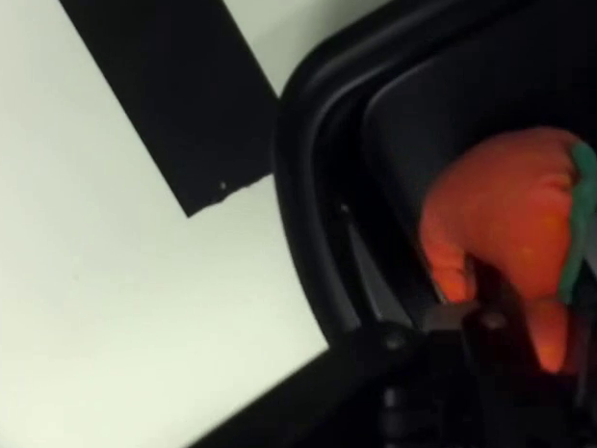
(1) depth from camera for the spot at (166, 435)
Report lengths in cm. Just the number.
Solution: 27.8
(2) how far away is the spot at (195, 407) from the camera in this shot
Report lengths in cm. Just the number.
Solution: 26.8
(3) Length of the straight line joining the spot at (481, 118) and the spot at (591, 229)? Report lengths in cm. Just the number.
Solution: 4.3
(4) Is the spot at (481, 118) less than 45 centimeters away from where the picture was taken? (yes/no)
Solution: yes
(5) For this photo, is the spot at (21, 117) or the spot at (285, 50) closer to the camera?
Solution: spot at (285, 50)
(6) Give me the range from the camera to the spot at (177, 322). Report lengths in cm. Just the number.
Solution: 25.8
